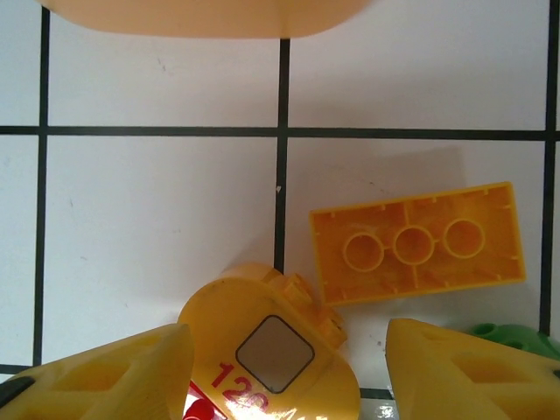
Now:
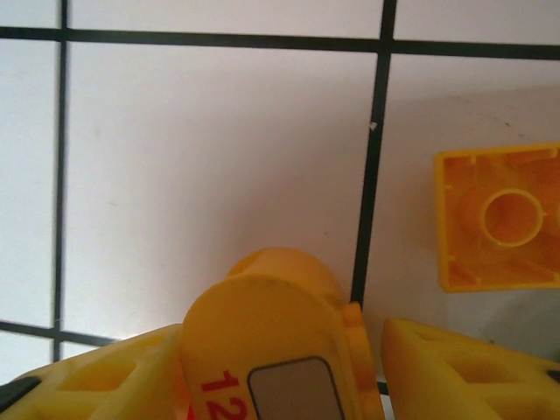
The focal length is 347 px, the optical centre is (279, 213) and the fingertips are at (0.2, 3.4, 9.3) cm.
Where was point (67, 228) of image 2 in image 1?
[46, 281]
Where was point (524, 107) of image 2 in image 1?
[381, 170]
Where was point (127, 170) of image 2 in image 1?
[94, 231]
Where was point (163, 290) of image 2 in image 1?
[126, 325]
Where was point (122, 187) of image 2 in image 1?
[90, 245]
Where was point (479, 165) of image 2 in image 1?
[337, 218]
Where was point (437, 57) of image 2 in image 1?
[319, 138]
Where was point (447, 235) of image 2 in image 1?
[322, 267]
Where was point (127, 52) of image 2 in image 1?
[93, 141]
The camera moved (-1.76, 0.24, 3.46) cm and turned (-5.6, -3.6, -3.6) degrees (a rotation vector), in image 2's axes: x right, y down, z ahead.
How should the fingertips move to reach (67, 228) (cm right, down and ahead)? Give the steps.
Match in image 1: (46, 281)
Lens distortion: small
Corrected for the turn = (46, 281) rotated by (5.6, 3.6, 3.6) degrees = (76, 231)
Disparity in x = 76 - 67 = 9 px, too small to triangulate
Depth by eye ≈ 11.5 cm
Right of the camera = (x - centre x) * depth / focal length = (67 - 279) * 11.5 / 347 = -7.0 cm
Down from the camera = (y - centre y) * depth / focal length = (228 - 213) * 11.5 / 347 = 0.5 cm
From the fingertips = (right, down, depth) - fingertips = (-7.0, 0.5, 11.5) - (0.2, 3.4, 9.3) = (-7.2, -2.9, 2.2) cm
Between the fingers? no
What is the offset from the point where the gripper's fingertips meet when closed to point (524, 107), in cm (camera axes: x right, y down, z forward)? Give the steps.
Match in image 1: (381, 170)
Lens distortion: small
Corrected for the turn = (381, 170) rotated by (5.6, 3.6, 3.6) degrees = (411, 141)
Disparity in x = 411 - 524 = -113 px
Pixels from centre = 411 - 279 = 132 px
Depth = (focal length * move right - pixels from centre * move ahead) / disparity = (347 * (-1.76) - 132 * 3.46) / (-113) = (-610.72 - 456.72) / (-113) = -1067.44 / (-113) = 9.4 cm
Right of the camera = (x - centre x) * depth / focal length = (524 - 279) * 9.4 / 347 = 6.6 cm
Down from the camera = (y - centre y) * depth / focal length = (107 - 213) * 9.4 / 347 = -2.9 cm
From the fingertips = (right, down, depth) - fingertips = (6.6, -2.9, 9.4) - (0.2, 3.4, 9.3) = (6.4, -6.3, 0.1) cm
Between the fingers? no
